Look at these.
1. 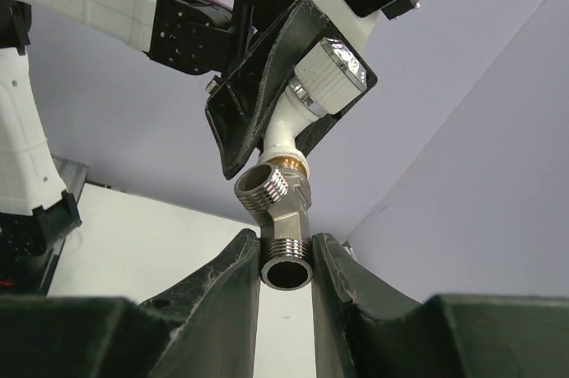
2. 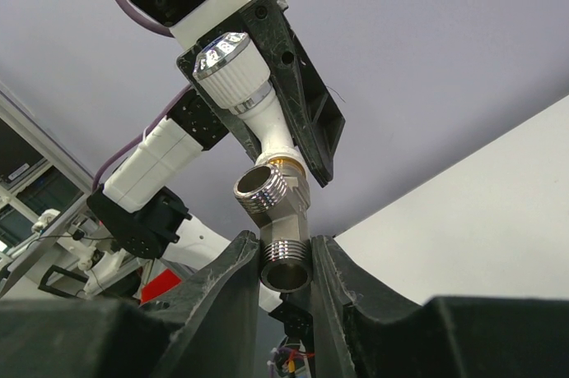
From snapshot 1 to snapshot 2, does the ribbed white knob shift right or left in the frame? left
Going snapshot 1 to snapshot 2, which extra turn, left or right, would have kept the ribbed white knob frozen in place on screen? left
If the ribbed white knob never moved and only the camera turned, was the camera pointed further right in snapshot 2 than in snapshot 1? yes
